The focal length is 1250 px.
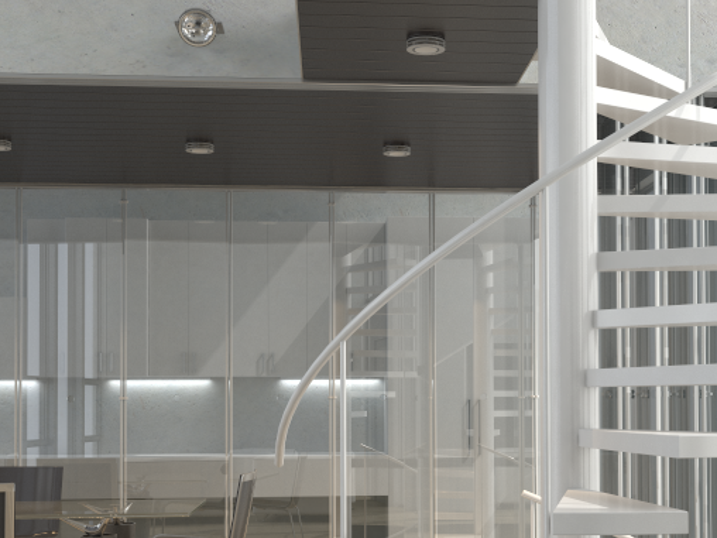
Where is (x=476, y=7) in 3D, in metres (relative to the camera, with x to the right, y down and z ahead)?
(0.42, -0.93, 4.53)

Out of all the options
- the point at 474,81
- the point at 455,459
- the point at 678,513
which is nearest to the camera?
the point at 678,513

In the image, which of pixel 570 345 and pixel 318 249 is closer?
pixel 570 345

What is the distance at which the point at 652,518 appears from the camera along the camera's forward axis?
321cm

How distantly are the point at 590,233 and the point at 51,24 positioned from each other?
2646 mm

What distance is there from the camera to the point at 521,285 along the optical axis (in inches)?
325

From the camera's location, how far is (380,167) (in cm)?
756

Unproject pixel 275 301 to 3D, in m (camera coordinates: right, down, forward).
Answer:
(-0.53, 0.22, 8.22)

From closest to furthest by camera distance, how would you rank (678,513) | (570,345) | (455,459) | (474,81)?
1. (678,513)
2. (570,345)
3. (474,81)
4. (455,459)

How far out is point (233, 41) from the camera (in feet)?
18.3

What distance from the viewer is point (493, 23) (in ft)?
15.4

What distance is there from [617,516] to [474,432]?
196 inches

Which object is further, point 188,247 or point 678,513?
point 188,247

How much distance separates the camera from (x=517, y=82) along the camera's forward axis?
558 cm

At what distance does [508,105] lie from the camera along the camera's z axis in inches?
235

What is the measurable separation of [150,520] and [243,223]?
6.58 feet

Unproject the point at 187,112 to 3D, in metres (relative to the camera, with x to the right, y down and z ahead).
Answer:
(-0.82, -0.75, 6.19)

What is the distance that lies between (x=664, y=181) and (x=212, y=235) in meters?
3.54

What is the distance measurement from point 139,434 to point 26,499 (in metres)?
0.89

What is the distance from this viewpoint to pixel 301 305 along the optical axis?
8.21 meters

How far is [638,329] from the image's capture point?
5.76 m

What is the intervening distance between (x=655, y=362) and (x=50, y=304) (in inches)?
167

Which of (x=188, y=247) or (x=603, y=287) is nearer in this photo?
(x=603, y=287)
